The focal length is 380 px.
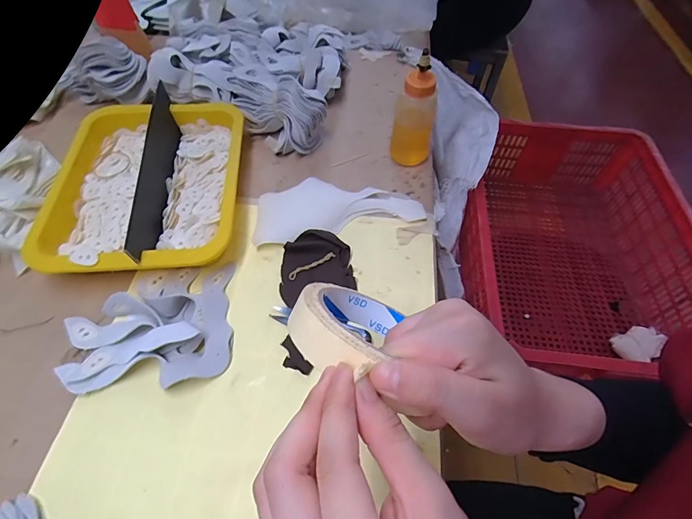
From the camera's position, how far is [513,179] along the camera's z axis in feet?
3.391

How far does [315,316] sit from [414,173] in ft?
1.146

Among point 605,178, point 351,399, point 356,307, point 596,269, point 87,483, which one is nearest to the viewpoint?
point 351,399

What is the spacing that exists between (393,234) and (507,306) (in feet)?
1.633

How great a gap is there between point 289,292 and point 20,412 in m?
0.247

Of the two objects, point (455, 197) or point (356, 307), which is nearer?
point (356, 307)

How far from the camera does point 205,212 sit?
0.414 m

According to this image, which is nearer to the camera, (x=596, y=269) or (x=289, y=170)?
(x=289, y=170)

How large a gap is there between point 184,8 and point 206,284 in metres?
0.545

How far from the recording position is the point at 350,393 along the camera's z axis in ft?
0.522

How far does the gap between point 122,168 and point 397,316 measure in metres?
0.393

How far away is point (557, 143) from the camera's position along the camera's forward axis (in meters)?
0.926

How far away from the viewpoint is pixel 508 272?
867 mm

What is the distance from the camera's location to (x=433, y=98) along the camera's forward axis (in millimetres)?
431

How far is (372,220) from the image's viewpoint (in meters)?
0.447

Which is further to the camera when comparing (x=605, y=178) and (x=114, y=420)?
(x=605, y=178)

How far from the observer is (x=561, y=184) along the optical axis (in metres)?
1.022

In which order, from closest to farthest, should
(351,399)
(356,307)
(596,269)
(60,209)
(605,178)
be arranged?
(351,399) → (356,307) → (60,209) → (596,269) → (605,178)

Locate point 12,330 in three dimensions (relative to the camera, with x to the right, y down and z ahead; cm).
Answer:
(-31.8, 6.7, 35.9)

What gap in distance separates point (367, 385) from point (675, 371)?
0.291 meters

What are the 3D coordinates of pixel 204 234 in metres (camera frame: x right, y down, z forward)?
(-0.149, -0.026, 0.396)

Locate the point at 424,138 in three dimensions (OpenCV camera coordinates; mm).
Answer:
(99, -153, 476)

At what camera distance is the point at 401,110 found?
1.454ft
